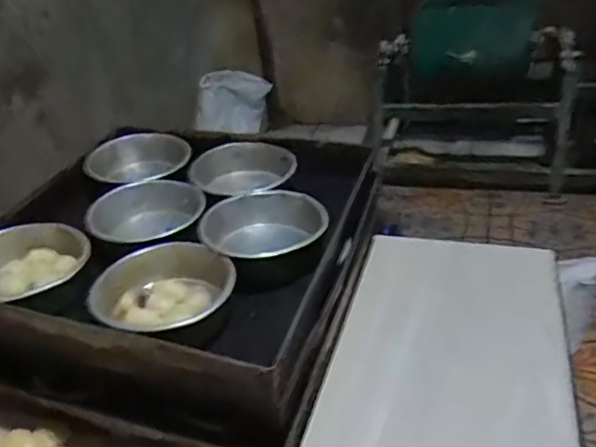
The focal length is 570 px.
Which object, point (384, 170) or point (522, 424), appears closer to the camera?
point (522, 424)

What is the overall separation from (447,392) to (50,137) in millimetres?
1504

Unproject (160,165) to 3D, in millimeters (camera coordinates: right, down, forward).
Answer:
(-232, -97, 950)

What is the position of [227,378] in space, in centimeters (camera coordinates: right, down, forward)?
(-6.6, 14.5, 53.3)

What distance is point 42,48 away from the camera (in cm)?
161.9

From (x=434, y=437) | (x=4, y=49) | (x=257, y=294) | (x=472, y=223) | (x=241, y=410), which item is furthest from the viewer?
(x=472, y=223)

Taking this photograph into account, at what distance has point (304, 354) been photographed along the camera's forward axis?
59.3 cm

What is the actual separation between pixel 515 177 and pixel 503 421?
6.796 ft

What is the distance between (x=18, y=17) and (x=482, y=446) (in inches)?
61.10

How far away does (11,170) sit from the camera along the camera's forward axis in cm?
161.7

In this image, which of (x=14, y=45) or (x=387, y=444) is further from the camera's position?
(x=14, y=45)

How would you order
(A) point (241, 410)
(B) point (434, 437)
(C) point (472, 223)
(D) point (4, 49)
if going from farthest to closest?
(C) point (472, 223) > (D) point (4, 49) > (B) point (434, 437) > (A) point (241, 410)

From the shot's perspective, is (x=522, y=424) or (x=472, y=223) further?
(x=472, y=223)

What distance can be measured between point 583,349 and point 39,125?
185.8 cm

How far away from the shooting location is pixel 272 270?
0.662 meters

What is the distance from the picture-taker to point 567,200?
2.608m

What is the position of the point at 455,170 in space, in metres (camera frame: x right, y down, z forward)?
(0.734, -0.249, 2.718)

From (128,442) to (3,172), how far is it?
121.5cm

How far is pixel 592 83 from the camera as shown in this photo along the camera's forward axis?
7.664 feet

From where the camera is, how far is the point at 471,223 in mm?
2660

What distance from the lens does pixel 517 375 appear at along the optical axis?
66.7 cm

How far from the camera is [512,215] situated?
8.648ft

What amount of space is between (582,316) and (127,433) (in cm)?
100.8
